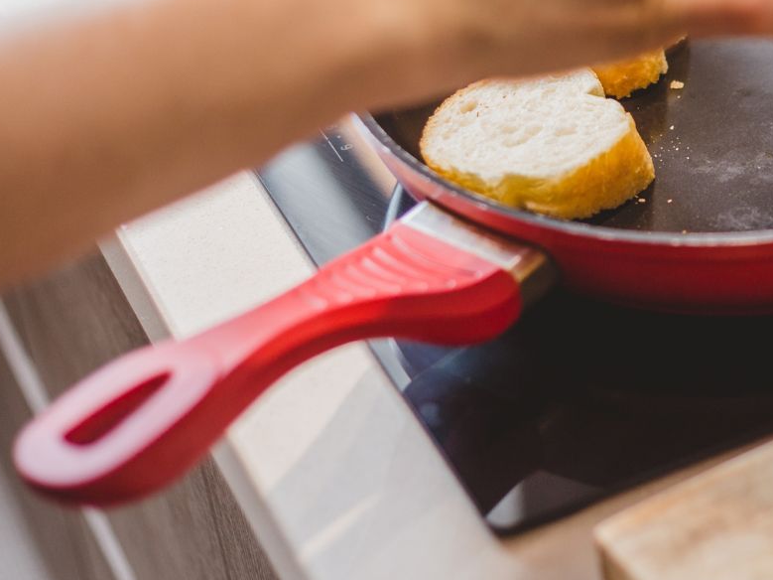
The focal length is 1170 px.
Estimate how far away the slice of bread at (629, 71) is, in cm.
80.5
